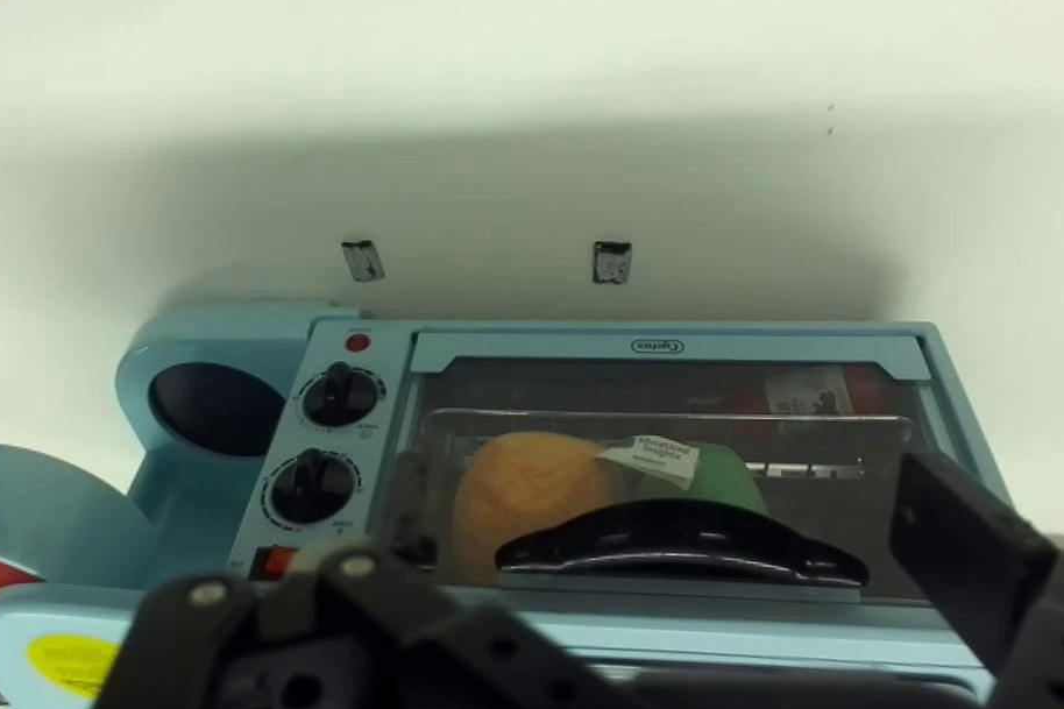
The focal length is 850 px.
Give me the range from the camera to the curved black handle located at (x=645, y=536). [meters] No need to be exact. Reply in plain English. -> The z-distance from the camera to the curved black handle located at (x=645, y=536) is 0.31 m.
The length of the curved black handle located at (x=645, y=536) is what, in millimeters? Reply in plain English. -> Judging from the image, the curved black handle located at (x=645, y=536) is about 110 mm long.
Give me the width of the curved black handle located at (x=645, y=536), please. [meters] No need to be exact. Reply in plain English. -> Measured across, the curved black handle located at (x=645, y=536) comes to 0.03 m.
